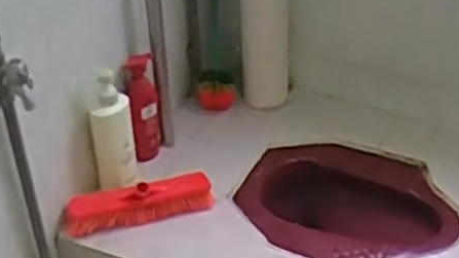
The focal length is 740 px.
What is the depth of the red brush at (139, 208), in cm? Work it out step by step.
Edge pixels: (63, 220), (212, 189)
Actual span parallel to the image plane ≈ 29.8 cm
Apparent span = √((212 − 63)² + (220 − 189)²) = 152 px
Distance = focal length × actual span ÷ apparent span = 740 × 29.8 ÷ 152 = 145.1 cm
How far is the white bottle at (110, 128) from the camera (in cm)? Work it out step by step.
Edge pixels: (103, 68), (118, 187)
Actual span parallel to the image plane ≈ 23.1 cm
Apparent span = √((118 − 103)² + (187 − 68)²) = 120 px
Distance = focal length × actual span ÷ apparent span = 740 × 23.1 ÷ 120 = 142.4 cm
